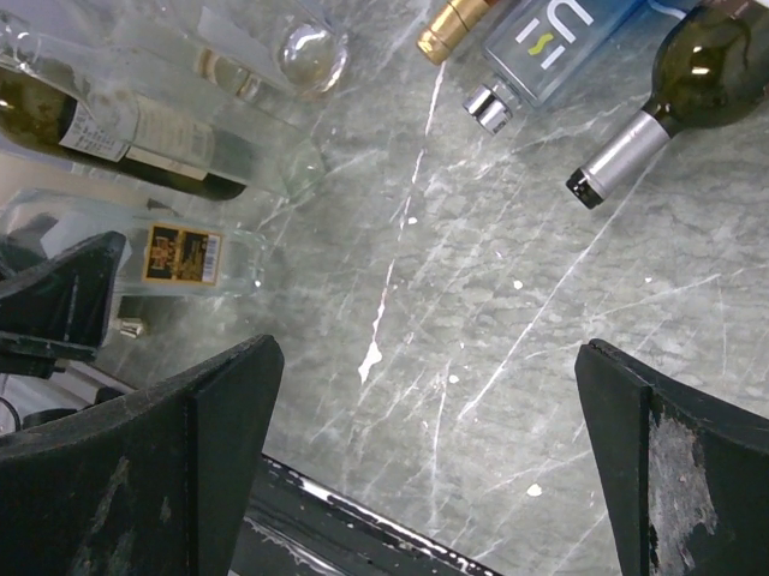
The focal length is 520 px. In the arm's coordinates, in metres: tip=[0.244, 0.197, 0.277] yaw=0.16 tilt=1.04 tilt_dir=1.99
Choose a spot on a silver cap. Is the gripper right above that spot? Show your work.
Silver cap: at (629, 153)
Going straight down, the gripper lands at: (585, 348)
Offset right in the image ≈ 0.041 m
Offset up in the image ≈ 0.127 m
Image right, in the arm's axes = (cos(yaw), sin(yaw)) = (cos(0.16), sin(0.16)) = (0.987, 0.159)
Image up, in the arm's axes = (-sin(yaw), cos(yaw)) = (-0.159, 0.987)
Move = offset right * image right + offset up * image up = 0.041 * (0.987, 0.159) + 0.127 * (-0.159, 0.987) = (0.020, 0.132) m
Target = tip + move = (0.244, 0.197) + (0.020, 0.132) = (0.264, 0.329) m
Distance to move = sqrt(0.020^2 + 0.132^2) = 0.134 m
Lined up (within 0.02 m)? 0.134 >= 0.02, so no
